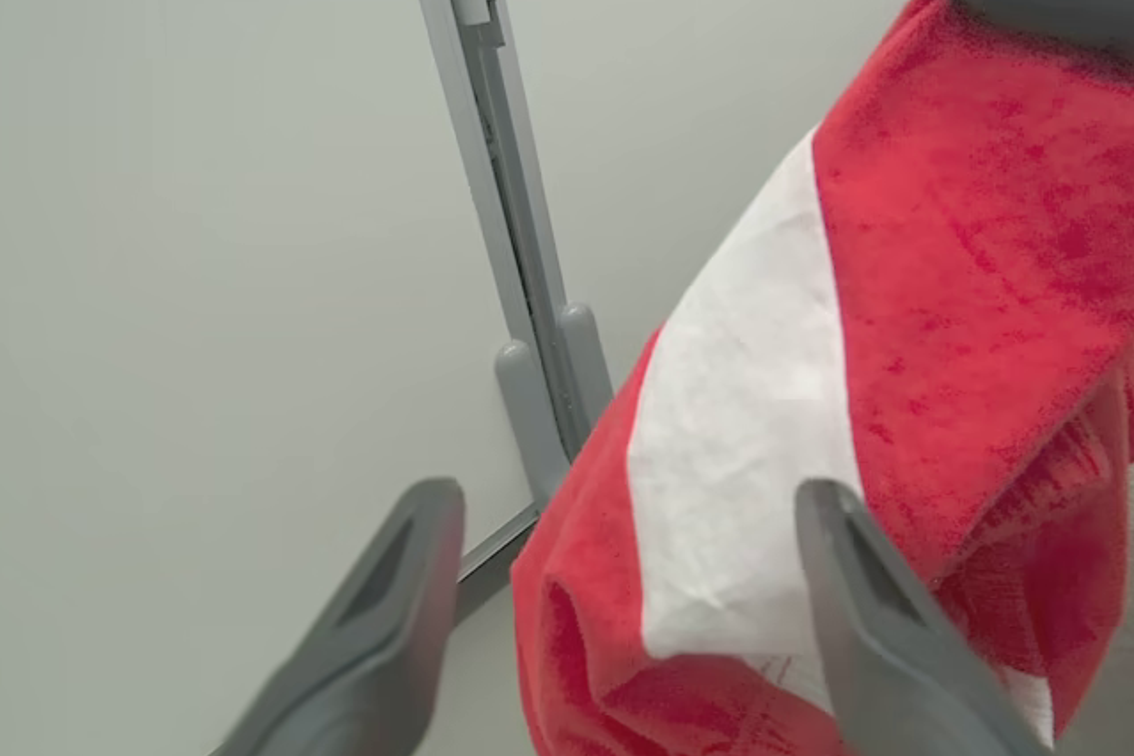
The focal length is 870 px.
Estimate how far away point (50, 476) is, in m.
0.510
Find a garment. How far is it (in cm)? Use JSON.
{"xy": [895, 343], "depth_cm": 12.0}
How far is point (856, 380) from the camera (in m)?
0.120
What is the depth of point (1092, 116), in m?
0.118
